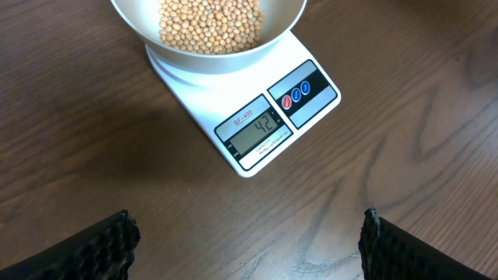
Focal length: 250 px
Query: What's the depth to the white bowl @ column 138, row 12?
Result: Approximately 244 millimetres
Query: Horizontal alignment with the white bowl requires moving which way, left or right?
Result: Left
Query: For the white scale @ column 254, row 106, what's the left/right correction for the gripper?
Result: 4 millimetres to the right
Query: Find the depth of the white scale.
Result: Approximately 273 millimetres
Query: How much do I need to move up or down, in my own frame, to center the gripper on the white bowl?
Result: 76 millimetres up
